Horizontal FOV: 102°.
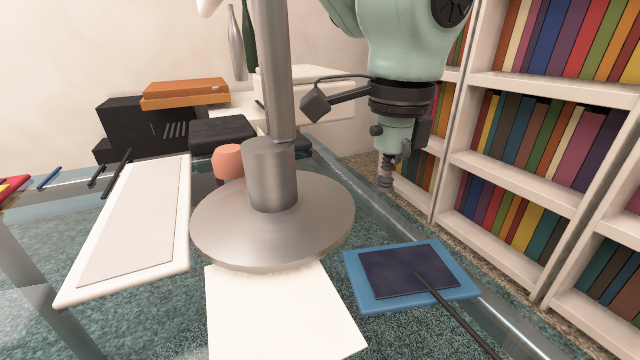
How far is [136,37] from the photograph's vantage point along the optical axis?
1663 mm

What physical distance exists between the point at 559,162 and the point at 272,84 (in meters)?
1.30

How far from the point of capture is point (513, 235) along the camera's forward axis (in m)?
1.36

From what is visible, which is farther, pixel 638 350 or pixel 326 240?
pixel 638 350

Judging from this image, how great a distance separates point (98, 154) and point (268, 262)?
1.82 metres

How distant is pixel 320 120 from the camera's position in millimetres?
1219

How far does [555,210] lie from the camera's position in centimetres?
104.5

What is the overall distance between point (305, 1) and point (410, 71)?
213.8 cm

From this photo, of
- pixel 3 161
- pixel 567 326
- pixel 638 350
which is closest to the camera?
pixel 638 350

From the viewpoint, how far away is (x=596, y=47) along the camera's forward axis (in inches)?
36.87

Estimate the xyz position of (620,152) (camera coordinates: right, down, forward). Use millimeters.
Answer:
(984, -90, 852)

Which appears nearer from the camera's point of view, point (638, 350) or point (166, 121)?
point (638, 350)

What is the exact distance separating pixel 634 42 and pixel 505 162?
0.60 metres

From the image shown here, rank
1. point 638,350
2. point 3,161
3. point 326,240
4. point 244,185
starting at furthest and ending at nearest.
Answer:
point 3,161 > point 638,350 > point 244,185 > point 326,240

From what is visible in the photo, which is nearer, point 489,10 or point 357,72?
point 489,10

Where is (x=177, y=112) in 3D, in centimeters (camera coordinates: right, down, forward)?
(-90.6, -42.9, 165.6)

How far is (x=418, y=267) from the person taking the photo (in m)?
0.41

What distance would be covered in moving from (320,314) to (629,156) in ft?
3.65

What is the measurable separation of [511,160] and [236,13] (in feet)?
6.36

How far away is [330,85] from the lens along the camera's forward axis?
3.832 feet

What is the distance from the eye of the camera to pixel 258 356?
309 mm

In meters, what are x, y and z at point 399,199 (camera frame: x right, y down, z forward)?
(0.608, 0.149, 1.990)

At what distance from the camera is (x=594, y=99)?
2.859ft
